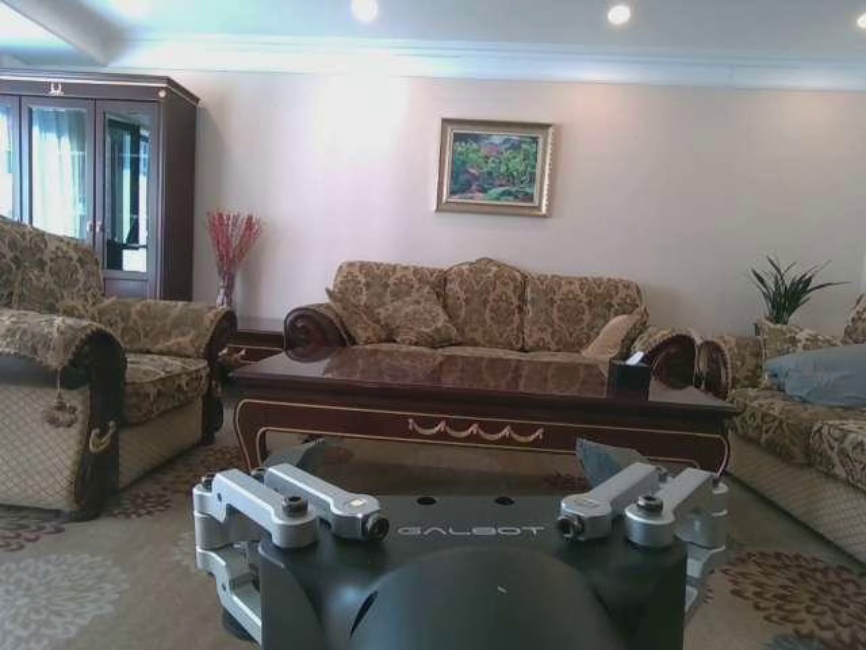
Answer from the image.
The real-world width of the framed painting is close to 0.781 m.
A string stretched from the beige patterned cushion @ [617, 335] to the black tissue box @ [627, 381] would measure 1.232 m.
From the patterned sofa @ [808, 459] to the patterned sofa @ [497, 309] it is 1.950 m.
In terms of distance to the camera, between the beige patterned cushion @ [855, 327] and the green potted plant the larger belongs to the green potted plant.
